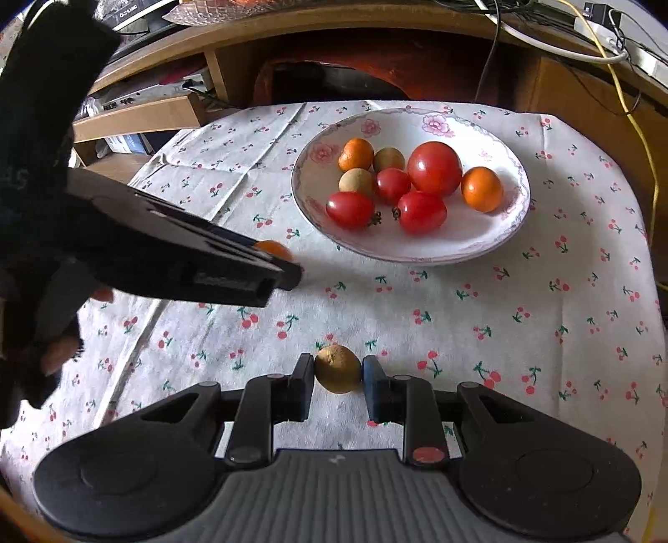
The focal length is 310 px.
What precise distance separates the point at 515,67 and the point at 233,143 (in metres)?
0.43

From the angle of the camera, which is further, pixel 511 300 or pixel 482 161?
pixel 482 161

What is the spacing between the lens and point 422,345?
17.9 centimetres

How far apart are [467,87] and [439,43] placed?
7.9 centimetres

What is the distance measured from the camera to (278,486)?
0.05 metres

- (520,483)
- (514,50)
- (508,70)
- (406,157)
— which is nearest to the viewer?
(520,483)

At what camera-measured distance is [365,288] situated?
0.669 ft

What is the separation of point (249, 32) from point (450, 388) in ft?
1.26

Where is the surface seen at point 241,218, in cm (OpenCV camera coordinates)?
(-8.1, -6.2, 25.4)

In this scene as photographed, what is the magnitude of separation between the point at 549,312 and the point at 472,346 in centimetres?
6.3

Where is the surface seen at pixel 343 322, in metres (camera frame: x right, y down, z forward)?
(0.004, 0.020, 0.194)

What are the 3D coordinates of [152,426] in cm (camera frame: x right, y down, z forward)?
(-4.4, 3.2, 5.9)

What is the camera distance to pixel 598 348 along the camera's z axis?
0.500ft

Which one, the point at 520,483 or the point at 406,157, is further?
the point at 406,157

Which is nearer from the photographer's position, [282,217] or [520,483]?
[520,483]

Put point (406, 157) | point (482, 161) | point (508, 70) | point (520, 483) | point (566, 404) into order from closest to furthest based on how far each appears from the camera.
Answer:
point (520, 483) < point (566, 404) < point (482, 161) < point (406, 157) < point (508, 70)

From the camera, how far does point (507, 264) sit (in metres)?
0.20

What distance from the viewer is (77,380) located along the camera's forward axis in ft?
0.63

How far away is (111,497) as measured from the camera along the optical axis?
0.116ft

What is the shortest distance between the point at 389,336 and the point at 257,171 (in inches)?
8.02

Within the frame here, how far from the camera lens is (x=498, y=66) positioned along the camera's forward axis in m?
0.35

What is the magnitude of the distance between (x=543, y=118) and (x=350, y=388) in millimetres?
326

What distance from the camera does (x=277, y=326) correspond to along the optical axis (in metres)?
0.20
